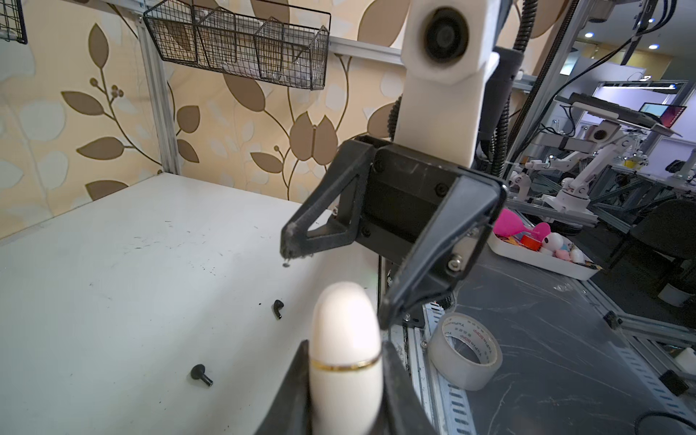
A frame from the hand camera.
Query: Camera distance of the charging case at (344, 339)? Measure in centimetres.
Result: Measured from the camera, the charging case at (344, 339) is 6.6 cm away.
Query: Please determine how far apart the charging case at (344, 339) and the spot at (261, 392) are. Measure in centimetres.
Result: A straight line from the charging case at (344, 339) to the spot at (261, 392) would be 32.2 cm long.
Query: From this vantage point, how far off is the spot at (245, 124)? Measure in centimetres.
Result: The distance between the lens and the spot at (245, 124) is 74.7 cm.
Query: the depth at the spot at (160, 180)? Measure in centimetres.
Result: From the lens, the spot at (160, 180) is about 72.7 cm away.
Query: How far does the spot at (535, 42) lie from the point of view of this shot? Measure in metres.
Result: From the viewpoint of this photo, the spot at (535, 42) is 0.561 m away.
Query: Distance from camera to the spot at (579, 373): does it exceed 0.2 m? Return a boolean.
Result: true
